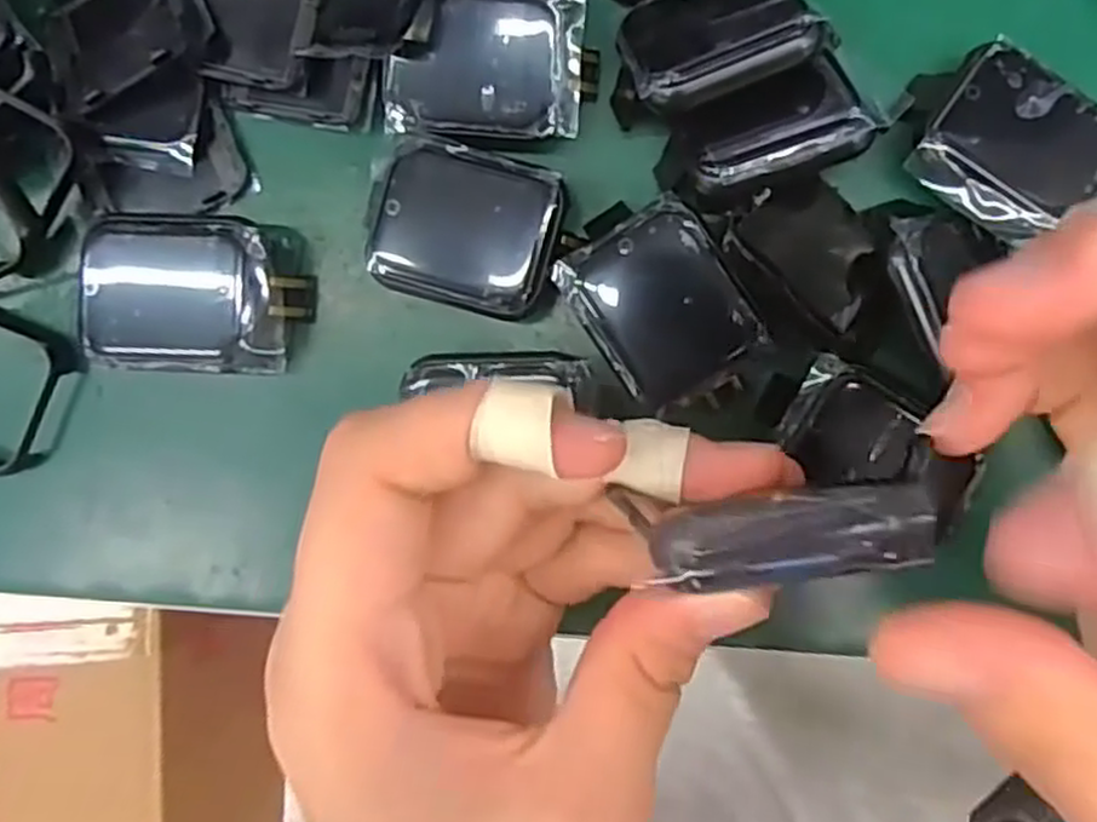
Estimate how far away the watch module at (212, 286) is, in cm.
20.4
